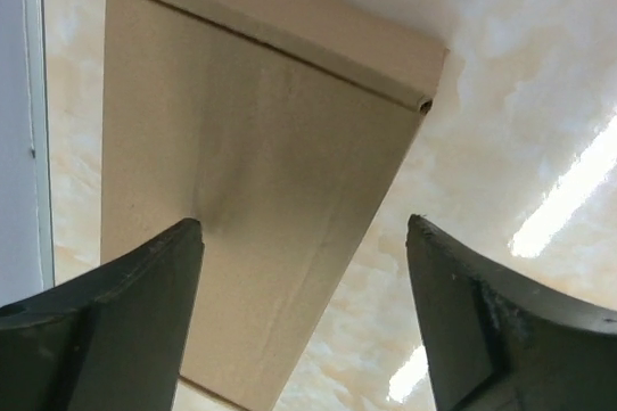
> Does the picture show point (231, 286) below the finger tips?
yes
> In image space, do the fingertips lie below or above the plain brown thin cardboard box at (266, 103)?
below
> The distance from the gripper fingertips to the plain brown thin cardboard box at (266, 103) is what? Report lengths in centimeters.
approx. 4.7 cm
